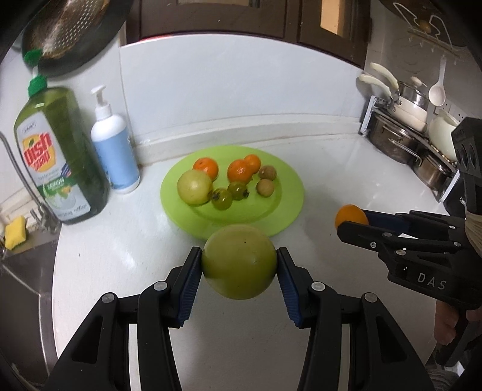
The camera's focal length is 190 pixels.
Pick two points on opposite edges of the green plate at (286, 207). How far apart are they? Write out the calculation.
Actual size ≈ 22.0 cm
Opposite edges: (159, 195), (304, 187)
Apparent size = √((304 − 159)² + (195 − 187)²) = 145 px
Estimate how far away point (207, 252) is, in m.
0.102
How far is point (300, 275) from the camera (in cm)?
8.6
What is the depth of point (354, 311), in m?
0.059
